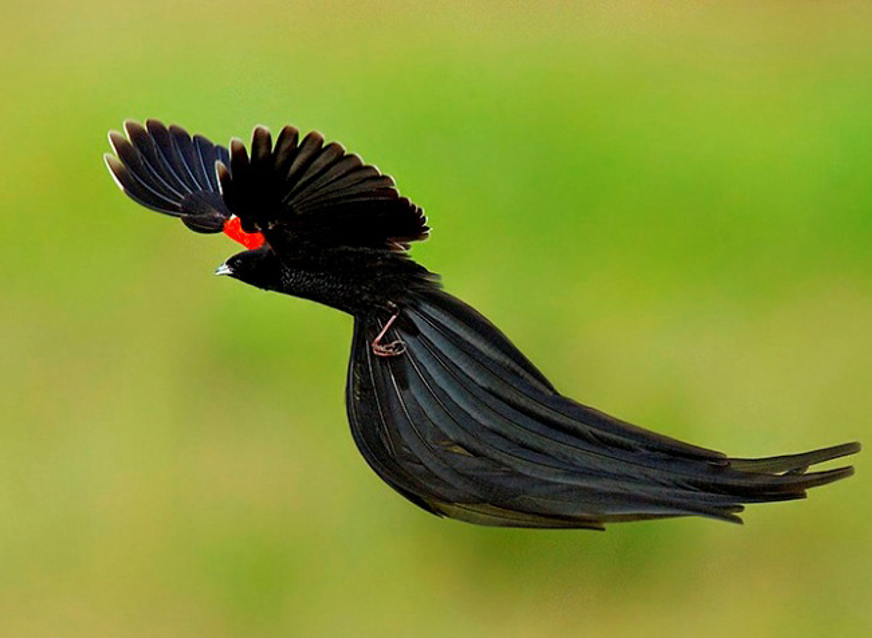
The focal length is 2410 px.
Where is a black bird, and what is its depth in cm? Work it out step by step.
Pixel: (433, 350)
Endpoints: (128, 125), (739, 522)
Size in pixels = √((739 - 128)² + (522 - 125)²) = 729 px
True size ≈ 52.0 cm
Depth = focal length · true size / size in pixels = 2410 · 52.0 / 729 = 171.9 cm
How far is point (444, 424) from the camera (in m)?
1.718
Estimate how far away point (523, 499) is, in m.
1.628
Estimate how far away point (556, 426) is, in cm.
169.9
